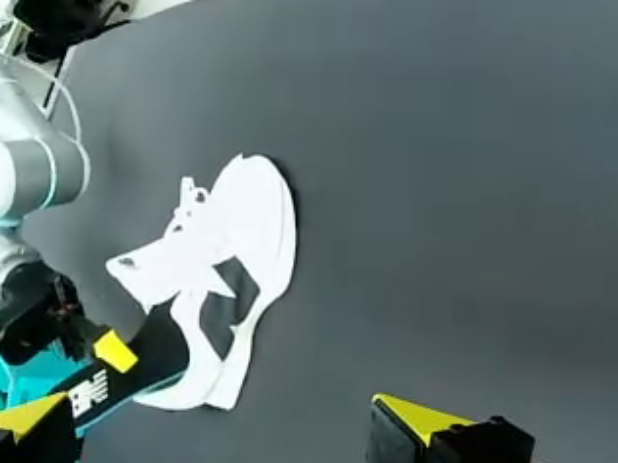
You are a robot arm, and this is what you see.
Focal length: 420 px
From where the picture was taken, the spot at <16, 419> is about 6.9 cm away.
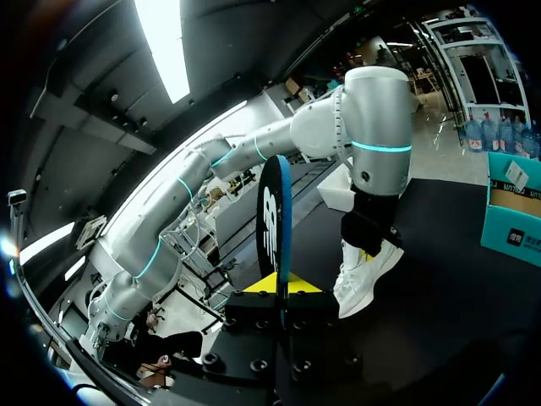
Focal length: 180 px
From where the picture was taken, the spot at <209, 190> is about 428.2 cm away.
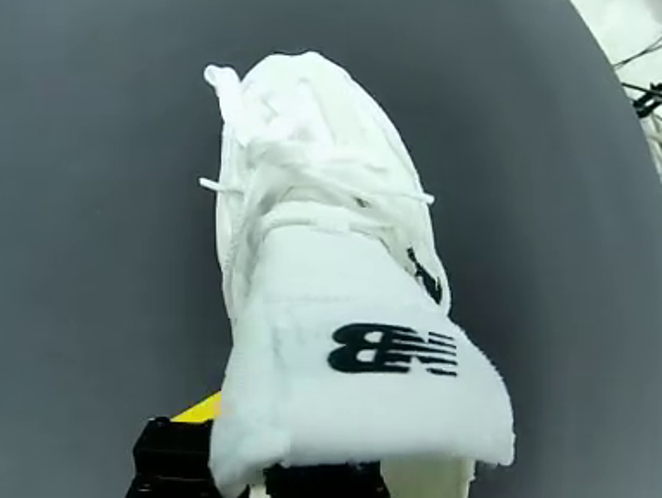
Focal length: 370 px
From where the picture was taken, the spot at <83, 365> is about 17.9 cm away.
